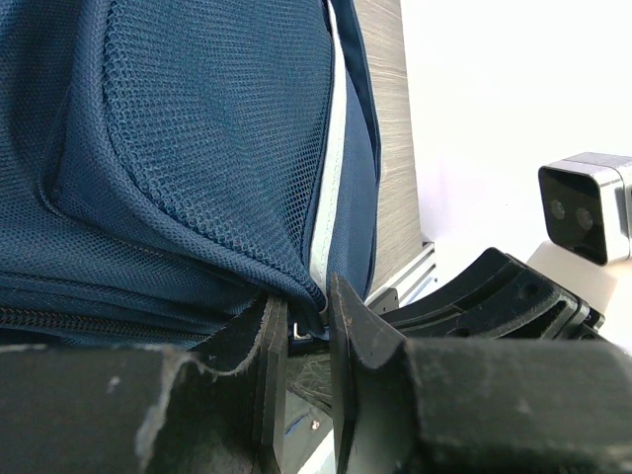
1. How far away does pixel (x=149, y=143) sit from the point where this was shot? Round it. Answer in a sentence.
It's about 11 cm away.
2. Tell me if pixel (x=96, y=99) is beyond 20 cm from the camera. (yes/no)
No
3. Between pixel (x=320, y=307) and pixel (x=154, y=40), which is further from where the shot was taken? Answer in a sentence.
My answer is pixel (x=320, y=307).
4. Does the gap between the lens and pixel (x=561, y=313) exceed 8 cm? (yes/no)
Yes
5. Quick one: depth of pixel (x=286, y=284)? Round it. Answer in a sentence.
The depth is 13 cm.
